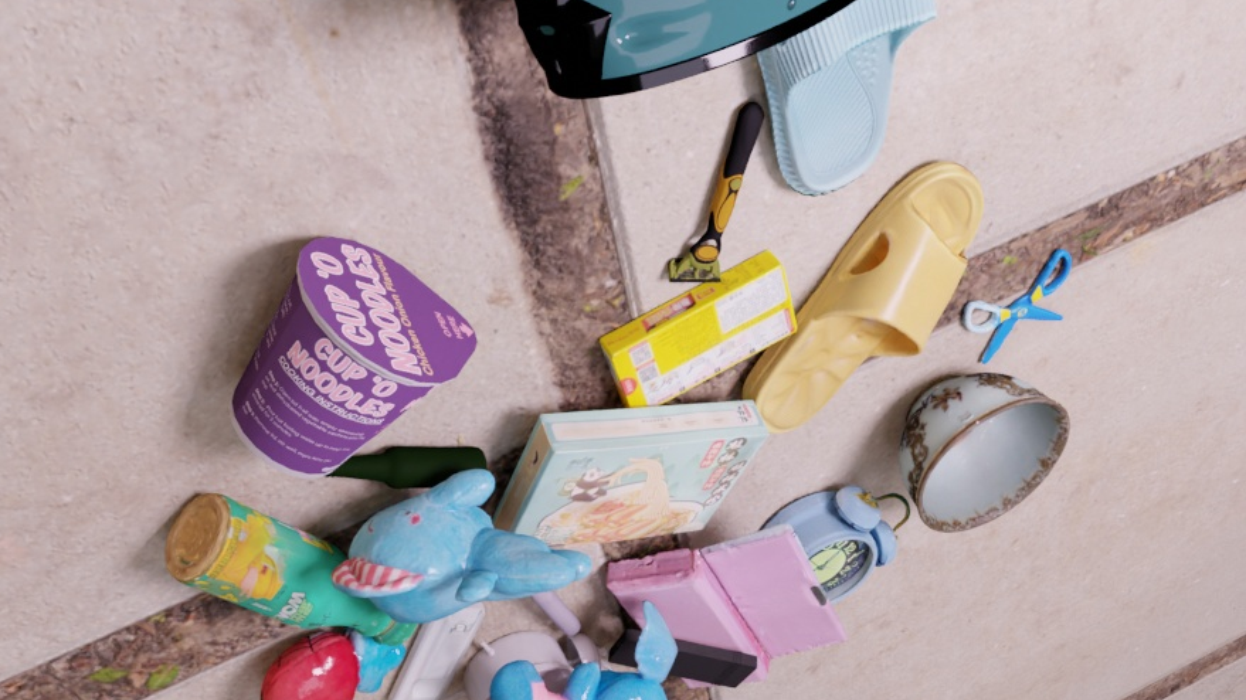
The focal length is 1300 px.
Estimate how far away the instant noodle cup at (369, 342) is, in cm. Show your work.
Edge pixels: (405, 267), (274, 464)
Actual span parallel to the image plane: about 15.3 cm
Span in pixels = sqrt((405 - 274)^2 + (464 - 267)^2) = 237 px
Depth = focal length * actual span / span in pixels = 1300 * 15.3 / 237 = 83.9 cm
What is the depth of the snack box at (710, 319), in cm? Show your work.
Edge pixels: (615, 380), (788, 286)
Actual span parallel to the image plane: about 15.4 cm
Span in pixels = sqrt((788 - 615)^2 + (380 - 286)^2) = 197 px
Depth = focal length * actual span / span in pixels = 1300 * 15.4 / 197 = 101.6 cm
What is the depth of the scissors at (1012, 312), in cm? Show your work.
Edge pixels: (963, 327), (1073, 261)
Actual span parallel to the image plane: about 11.6 cm
Span in pixels = sqrt((1073 - 963)^2 + (327 - 261)^2) = 128 px
Depth = focal length * actual span / span in pixels = 1300 * 11.6 / 128 = 117.8 cm
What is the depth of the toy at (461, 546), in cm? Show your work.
Edge pixels: (332, 578), (591, 562)
Actual span parallel to the image plane: about 19.1 cm
Span in pixels = sqrt((591 - 332)^2 + (578 - 562)^2) = 259 px
Depth = focal length * actual span / span in pixels = 1300 * 19.1 / 259 = 95.9 cm
